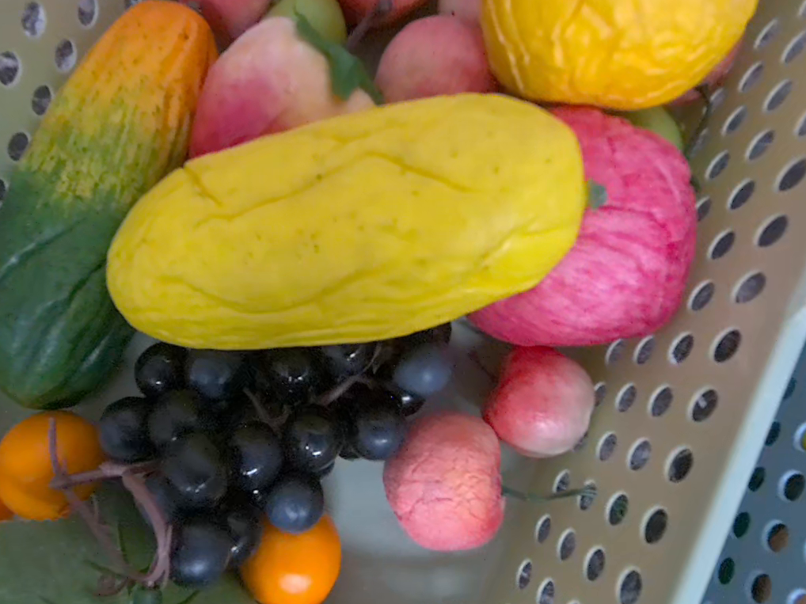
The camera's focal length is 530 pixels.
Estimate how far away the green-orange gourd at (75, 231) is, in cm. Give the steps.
Real size ~ 12.0 cm
Edge pixels: (21, 406), (148, 1)
Size in pixels = sqrt((148 - 21)**2 + (406 - 1)**2) = 424 px
Distance = focal length * real size / size in pixels = 530 * 12.0 / 424 = 15.0 cm
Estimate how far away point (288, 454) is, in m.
0.152
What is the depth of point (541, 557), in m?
0.164
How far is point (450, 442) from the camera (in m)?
0.156
